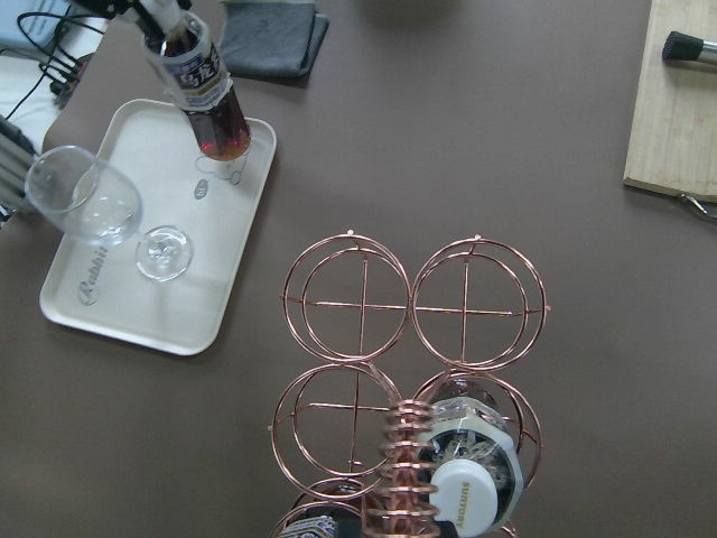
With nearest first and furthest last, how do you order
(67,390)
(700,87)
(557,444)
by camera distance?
(557,444)
(67,390)
(700,87)

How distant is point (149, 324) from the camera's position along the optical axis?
559 millimetres

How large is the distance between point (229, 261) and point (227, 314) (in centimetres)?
5.9

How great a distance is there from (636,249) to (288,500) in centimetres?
44.5

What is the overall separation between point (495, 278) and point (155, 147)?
0.424m

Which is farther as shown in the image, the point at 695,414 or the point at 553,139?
the point at 553,139

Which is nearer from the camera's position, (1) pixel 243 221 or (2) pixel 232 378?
(2) pixel 232 378

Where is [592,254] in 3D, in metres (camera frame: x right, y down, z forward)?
(0.251, -0.018, 0.562)

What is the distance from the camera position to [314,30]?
2.168 feet

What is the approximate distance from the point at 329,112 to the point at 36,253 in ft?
1.226

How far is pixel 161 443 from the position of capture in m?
0.524

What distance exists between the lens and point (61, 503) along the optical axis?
1.675 feet

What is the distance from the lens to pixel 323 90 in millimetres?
637

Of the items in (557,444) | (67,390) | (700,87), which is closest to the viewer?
(557,444)

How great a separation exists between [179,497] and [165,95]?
0.461 meters

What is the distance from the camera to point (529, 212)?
57.9 cm

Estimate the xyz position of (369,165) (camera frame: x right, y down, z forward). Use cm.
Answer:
(1.2, -12.4, 60.6)

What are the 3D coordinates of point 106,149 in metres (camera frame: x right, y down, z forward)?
(-0.301, -0.146, 0.621)

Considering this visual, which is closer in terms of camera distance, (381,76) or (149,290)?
(149,290)

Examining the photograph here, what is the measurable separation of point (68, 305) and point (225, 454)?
0.239 metres

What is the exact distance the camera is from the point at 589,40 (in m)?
0.637

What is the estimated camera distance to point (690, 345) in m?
0.531

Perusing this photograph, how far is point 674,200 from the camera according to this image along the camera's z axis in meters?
0.571
